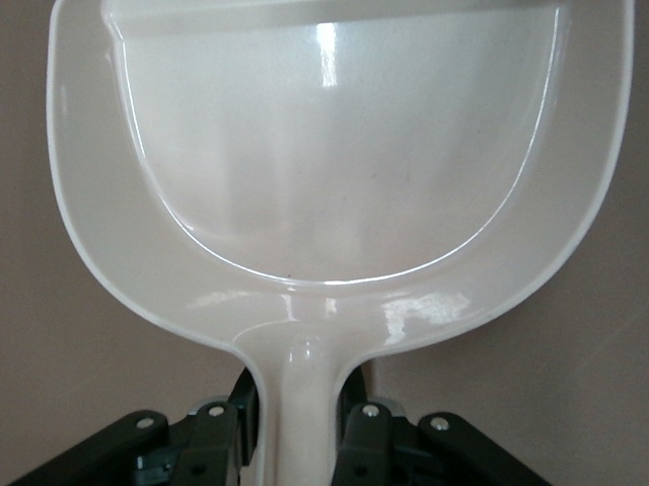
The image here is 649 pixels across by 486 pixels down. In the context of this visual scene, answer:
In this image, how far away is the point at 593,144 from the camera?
153 mm

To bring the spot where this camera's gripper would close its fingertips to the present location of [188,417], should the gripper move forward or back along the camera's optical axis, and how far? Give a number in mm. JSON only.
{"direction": "back", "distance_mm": 41}

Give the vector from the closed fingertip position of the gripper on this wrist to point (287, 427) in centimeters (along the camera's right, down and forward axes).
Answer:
(-0.4, 0.0, -2.9)

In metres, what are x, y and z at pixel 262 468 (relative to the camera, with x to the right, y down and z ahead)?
(-0.022, 0.074, 0.131)

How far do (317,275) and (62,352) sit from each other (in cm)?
15.9

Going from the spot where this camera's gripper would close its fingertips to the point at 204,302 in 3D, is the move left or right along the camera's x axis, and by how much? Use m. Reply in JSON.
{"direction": "left", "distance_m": 0.042}

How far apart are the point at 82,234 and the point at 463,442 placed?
152 mm

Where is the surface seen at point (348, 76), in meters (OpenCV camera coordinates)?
(0.010, -0.083, 0.191)

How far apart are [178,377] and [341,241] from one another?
118 mm

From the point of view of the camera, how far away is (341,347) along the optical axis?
0.151 metres

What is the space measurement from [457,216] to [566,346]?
0.262 feet

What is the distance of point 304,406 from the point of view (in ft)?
0.450

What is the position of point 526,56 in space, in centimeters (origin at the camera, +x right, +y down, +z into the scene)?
(9.1, -8.7, 17.7)

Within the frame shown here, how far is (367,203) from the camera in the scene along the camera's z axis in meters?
0.194

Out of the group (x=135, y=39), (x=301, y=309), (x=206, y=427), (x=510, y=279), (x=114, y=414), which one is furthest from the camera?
(x=114, y=414)

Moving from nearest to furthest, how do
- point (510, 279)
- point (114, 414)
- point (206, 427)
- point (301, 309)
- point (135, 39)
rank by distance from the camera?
point (206, 427) < point (510, 279) < point (301, 309) < point (135, 39) < point (114, 414)

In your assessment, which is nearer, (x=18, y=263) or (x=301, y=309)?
(x=301, y=309)

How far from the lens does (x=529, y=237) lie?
0.160 metres

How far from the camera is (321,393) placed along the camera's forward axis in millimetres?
139

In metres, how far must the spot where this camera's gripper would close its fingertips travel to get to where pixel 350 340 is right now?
0.033

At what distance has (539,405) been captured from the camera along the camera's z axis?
18.8 cm

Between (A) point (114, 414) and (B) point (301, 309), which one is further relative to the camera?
(A) point (114, 414)

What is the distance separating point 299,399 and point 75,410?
0.170 meters

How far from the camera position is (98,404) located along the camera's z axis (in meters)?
0.226

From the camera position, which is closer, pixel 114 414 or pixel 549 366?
pixel 549 366

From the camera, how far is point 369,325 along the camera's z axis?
0.545 feet

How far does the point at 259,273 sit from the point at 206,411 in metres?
0.088
